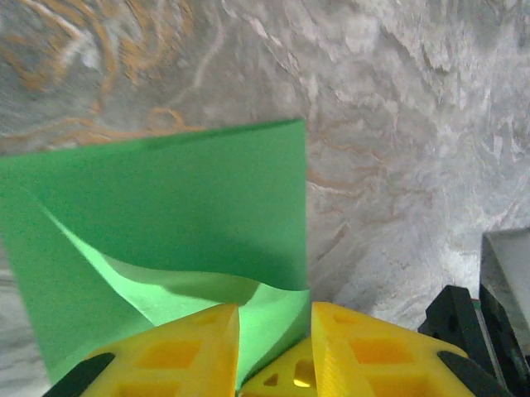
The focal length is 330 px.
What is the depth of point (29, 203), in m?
0.073
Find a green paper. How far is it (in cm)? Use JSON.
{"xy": [131, 236], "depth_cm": 9.0}
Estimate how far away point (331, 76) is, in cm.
12.9
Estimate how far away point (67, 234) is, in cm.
7.9
